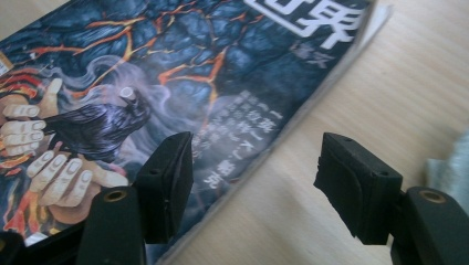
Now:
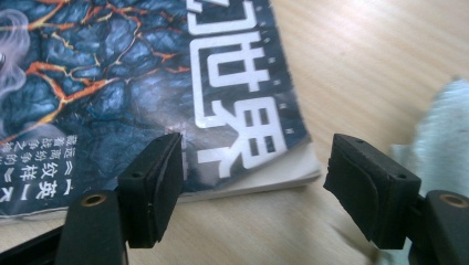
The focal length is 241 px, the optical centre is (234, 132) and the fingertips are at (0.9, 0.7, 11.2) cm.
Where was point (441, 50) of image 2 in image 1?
out of view
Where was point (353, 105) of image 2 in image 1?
[392, 120]
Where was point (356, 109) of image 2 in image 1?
[395, 125]
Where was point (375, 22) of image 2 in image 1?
[415, 46]
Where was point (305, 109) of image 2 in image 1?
[348, 121]
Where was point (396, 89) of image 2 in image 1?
[433, 109]
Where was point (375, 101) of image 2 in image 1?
[413, 118]
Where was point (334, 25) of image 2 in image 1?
[377, 47]
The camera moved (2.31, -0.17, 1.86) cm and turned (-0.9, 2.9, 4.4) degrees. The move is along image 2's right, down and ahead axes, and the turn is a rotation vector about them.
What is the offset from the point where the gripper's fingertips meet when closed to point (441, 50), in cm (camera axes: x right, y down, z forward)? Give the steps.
Match in image 1: out of view, so can't triangulate
Depth by eye ≈ 15.3 cm
Right of the camera ≈ 13.3 cm
Down from the camera ≈ -5.3 cm
From the fingertips = (right, down, depth) - fingertips = (13.3, -5.3, 15.3) - (0.9, 0.7, 11.2) = (12.4, -6.0, 4.1) cm
If I closed now, would that point be between the fingertips? no
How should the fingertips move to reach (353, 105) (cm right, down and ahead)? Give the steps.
Match in image 1: (392, 120)
Lens distortion: small
Without the rotation = (392, 120) rotated by (0.9, -2.9, -4.4) degrees = (374, 105)
Parallax in x = 374 - 353 = 21 px
Pixels from centre = 374 - 234 = 140 px
Depth = (focal length · move right - pixels from centre · move ahead) / parallax = (241 · 2.31 - 140 · 1.86) / 21 = (556.71 - 260.4) / 21 = 296.31 / 21 = 14.1 cm
Right of the camera = (x - centre x) · depth / focal length = (353 - 234) · 14.1 / 241 = 7.0 cm
Down from the camera = (y - centre y) · depth / focal length = (105 - 132) · 14.1 / 241 = -1.6 cm
From the fingertips = (right, down, depth) - fingertips = (7.0, -1.6, 14.1) - (0.9, 0.7, 11.2) = (6.1, -2.3, 2.9) cm
If I closed now, would that point be between the fingertips? no
